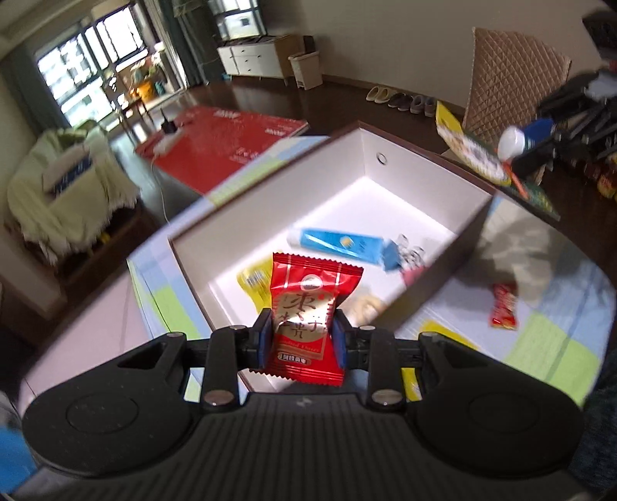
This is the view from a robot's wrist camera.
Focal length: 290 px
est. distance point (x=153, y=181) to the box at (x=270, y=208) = 216 cm
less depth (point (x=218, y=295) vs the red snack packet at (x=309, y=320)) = the red snack packet at (x=309, y=320)
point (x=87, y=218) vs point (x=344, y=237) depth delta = 100 cm
